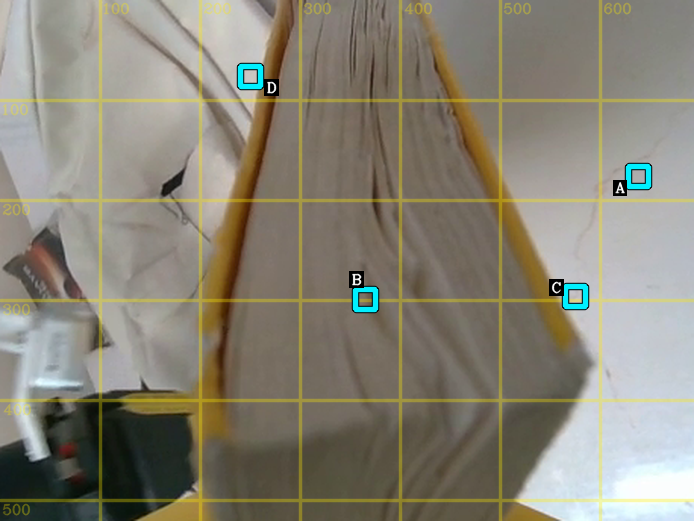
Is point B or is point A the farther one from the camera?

Point A is further away.

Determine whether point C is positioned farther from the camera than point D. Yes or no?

no

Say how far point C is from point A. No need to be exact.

About 5 centimeters apart.

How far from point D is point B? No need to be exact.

About 29 centimeters.

